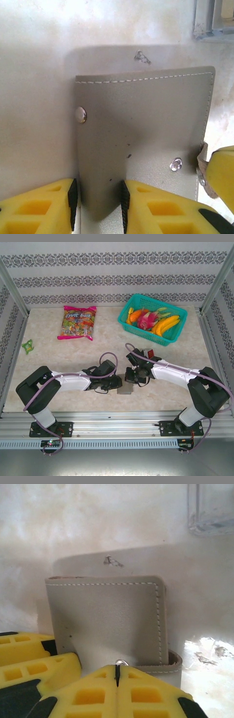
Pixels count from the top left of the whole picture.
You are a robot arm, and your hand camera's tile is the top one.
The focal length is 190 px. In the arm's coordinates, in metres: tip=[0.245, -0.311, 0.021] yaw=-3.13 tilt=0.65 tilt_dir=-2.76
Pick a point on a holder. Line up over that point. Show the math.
Holder: at (140, 126)
Spot straight below the gripper: (99, 188)
Error right in the image ~ 0.014 m
Error up in the image ~ 0.032 m
Image right, in the arm's axes = (cos(yaw), sin(yaw)) = (cos(-3.13), sin(-3.13)) = (-1.000, -0.012)
Image up, in the arm's axes = (-sin(yaw), cos(yaw)) = (0.012, -1.000)
Move = error right * image right + error up * image up = 0.014 * (-1.000, -0.012) + 0.032 * (0.012, -1.000) = (-0.014, -0.032) m
Goal = tip + move = (0.245, -0.311) + (-0.014, -0.032) = (0.231, -0.343) m
Distance to move = sqrt((-0.014)**2 + (-0.032)**2) = 0.035 m
Already lined up (within 0.02 m)? 0.035 >= 0.02, so no
